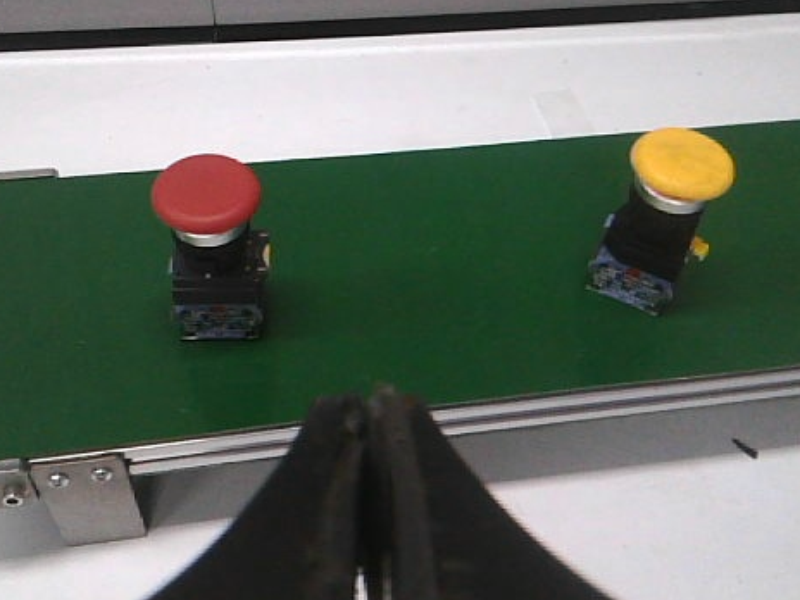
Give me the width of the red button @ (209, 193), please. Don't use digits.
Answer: four centimetres
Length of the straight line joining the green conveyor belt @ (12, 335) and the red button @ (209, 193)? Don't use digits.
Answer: eleven centimetres
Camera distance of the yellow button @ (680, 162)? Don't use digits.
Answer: thirty-three centimetres
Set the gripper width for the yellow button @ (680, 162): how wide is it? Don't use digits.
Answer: four centimetres
